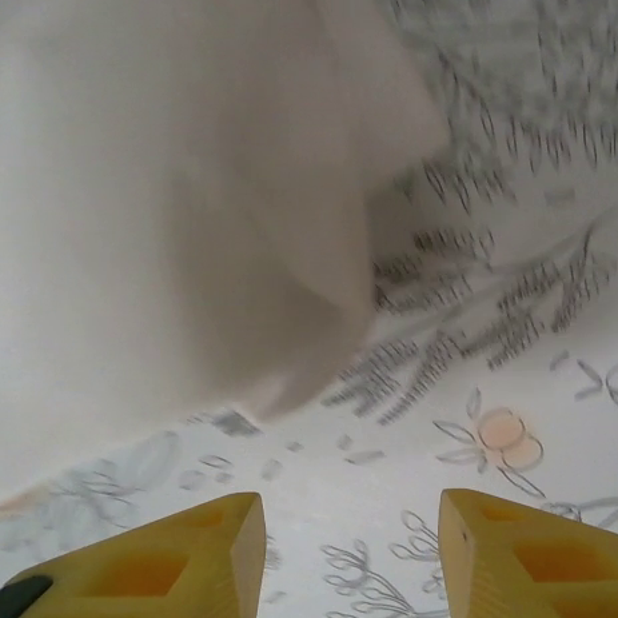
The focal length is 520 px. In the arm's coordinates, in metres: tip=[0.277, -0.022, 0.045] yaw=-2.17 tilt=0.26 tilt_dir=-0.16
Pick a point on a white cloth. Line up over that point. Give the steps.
White cloth: at (147, 172)
Where the gripper would land: (365, 435)
Gap right in the image ≈ -0.045 m
Gap up in the image ≈ 0.062 m
Image right, in the arm's axes = (cos(yaw), sin(yaw)) = (cos(-2.17), sin(-2.17)) = (-0.564, -0.826)
Image up, in the arm's axes = (-sin(yaw), cos(yaw)) = (0.826, -0.564)
Move = gap right × image right + gap up × image up = -0.045 × (-0.564, -0.826) + 0.062 × (0.826, -0.564) = (0.077, 0.002) m
New position = tip + move = (0.277, -0.022) + (0.077, 0.002) = (0.354, -0.020) m
Length of the move = √(0.077² + 0.002²) = 0.077 m
Lined up before the move (within 0.02 m)? 0.077 ≥ 0.02, so no
